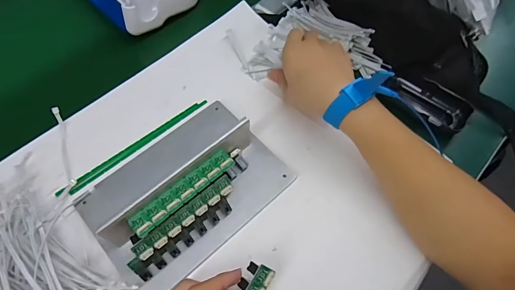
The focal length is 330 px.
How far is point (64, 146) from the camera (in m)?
0.381
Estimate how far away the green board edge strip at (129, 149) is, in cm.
39.3
